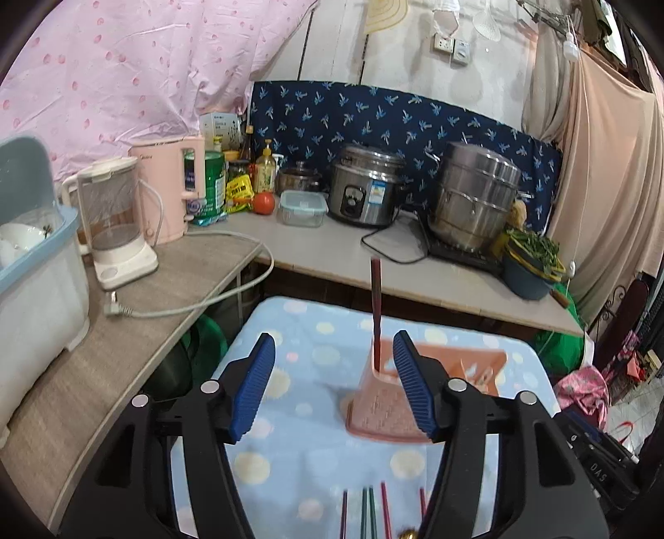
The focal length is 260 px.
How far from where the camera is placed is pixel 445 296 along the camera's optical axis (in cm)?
58.0

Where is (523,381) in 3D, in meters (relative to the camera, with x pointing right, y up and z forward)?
(0.406, -0.238, 0.390)

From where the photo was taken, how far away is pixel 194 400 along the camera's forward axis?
6.4 cm

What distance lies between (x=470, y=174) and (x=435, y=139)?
0.370 meters

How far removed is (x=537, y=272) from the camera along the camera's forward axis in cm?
56.2

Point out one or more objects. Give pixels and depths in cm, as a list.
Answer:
- pink slotted caddy (374,404): 25.5 cm
- blue dotted tablecloth (299,373): 38.1 cm
- steel steamer pot (473,199): 62.8 cm
- rice cooker (367,187): 76.1 cm
- blender (116,212): 35.7 cm
- pink kettle (166,191): 46.5 cm

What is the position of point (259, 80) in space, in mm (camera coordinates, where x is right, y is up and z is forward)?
(-336, 872, 908)

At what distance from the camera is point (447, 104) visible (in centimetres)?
79.6

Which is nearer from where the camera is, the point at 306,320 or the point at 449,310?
the point at 306,320

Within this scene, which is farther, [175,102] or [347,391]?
[175,102]

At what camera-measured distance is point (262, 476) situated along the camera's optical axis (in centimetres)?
22.5

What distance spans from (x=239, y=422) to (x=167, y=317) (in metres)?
0.354

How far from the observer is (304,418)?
31.3cm

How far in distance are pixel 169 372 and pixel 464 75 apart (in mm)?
1513

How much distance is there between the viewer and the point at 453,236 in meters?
0.724

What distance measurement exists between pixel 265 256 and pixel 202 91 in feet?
2.233

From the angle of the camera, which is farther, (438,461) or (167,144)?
(167,144)

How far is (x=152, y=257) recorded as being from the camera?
1.358ft
